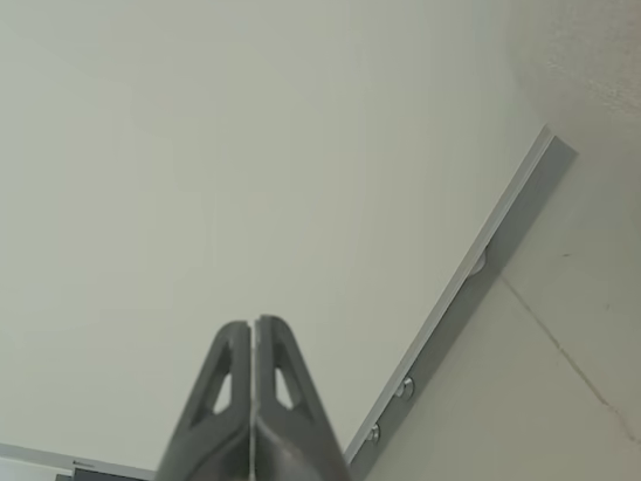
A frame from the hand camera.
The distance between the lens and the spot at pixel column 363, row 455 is 1.054 m.
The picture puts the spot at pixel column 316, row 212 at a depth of 0.746 m.
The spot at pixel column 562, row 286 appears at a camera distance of 0.754 m.
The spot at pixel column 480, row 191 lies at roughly 0.782 m from the camera.
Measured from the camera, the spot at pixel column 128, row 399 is 0.814 m away.
